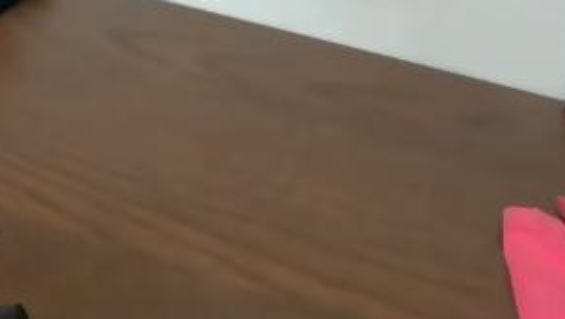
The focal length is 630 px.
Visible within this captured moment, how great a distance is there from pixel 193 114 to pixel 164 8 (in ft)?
0.685

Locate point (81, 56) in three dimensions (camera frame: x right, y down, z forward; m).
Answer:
(-0.168, -0.087, 0.538)

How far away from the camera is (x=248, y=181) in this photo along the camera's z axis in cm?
41.9

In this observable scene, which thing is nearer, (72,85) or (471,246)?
(471,246)

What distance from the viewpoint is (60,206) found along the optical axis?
378mm

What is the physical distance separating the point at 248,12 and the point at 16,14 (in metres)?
0.218

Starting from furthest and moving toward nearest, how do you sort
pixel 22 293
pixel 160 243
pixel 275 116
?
pixel 275 116 > pixel 160 243 > pixel 22 293

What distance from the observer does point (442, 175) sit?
17.67 inches

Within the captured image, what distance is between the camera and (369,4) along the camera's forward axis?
594 mm

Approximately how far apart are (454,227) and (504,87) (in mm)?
243

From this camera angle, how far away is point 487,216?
415mm

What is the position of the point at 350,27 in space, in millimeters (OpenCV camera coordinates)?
(69, -131, 614)

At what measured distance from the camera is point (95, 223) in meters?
0.370

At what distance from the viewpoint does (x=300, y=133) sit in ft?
1.560

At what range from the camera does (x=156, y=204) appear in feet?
1.275

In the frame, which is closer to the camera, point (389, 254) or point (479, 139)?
point (389, 254)

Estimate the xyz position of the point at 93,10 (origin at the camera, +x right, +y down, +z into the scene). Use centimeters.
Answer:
(-18.3, -14.6, 61.7)

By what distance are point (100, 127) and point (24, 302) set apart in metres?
0.163

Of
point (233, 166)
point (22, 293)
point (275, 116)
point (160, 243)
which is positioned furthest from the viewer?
point (275, 116)

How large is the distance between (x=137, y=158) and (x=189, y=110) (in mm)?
73

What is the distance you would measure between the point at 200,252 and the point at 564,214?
0.236m

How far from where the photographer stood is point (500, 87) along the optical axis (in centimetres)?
58.7

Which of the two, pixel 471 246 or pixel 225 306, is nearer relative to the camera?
pixel 225 306
